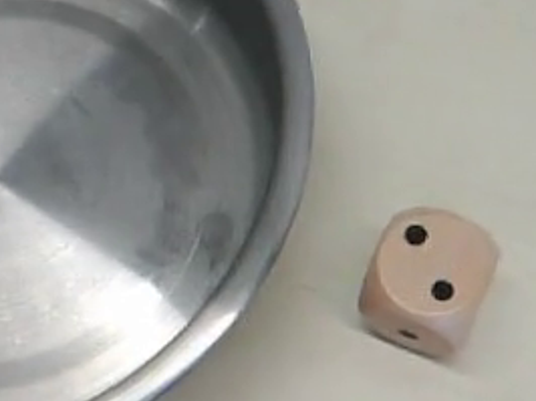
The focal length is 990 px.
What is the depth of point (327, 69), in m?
0.29
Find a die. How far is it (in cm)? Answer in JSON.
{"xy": [432, 273], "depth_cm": 24.4}
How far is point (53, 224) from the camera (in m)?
0.27
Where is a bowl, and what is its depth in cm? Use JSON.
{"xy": [19, 101], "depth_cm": 28.4}
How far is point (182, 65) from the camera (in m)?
0.28
